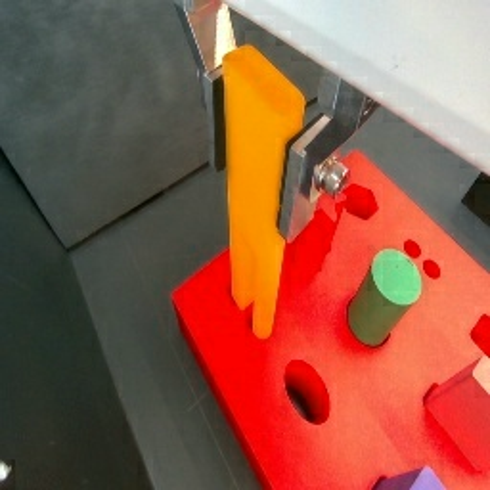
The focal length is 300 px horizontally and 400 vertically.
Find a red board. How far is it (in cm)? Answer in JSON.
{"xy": [376, 423], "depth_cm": 20.3}
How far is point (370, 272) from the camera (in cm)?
19.9
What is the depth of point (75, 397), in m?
0.204
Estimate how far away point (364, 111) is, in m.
0.094
